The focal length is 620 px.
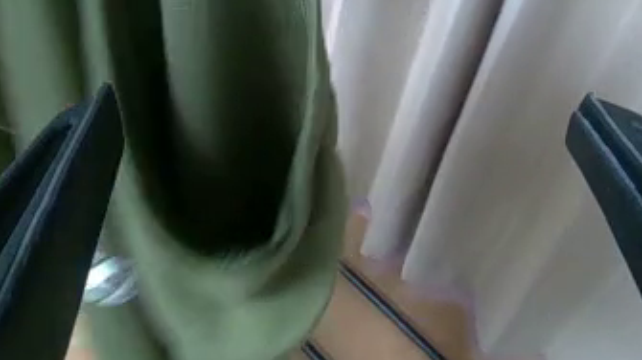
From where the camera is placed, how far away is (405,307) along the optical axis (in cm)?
113.6

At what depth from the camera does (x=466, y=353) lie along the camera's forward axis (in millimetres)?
1097

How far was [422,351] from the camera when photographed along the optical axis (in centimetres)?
109.7

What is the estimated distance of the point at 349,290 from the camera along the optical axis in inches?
45.59

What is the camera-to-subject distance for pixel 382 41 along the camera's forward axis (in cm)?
81.0

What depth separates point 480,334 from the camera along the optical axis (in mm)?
1117
